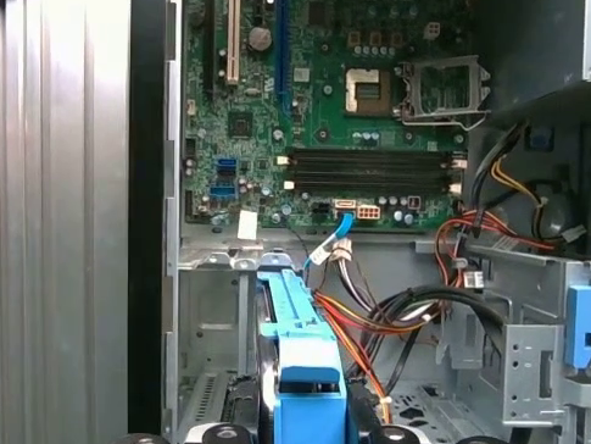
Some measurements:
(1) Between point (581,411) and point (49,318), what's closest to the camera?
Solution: point (581,411)
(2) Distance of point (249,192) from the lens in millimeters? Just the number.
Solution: 425
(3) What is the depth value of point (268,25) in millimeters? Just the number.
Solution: 422
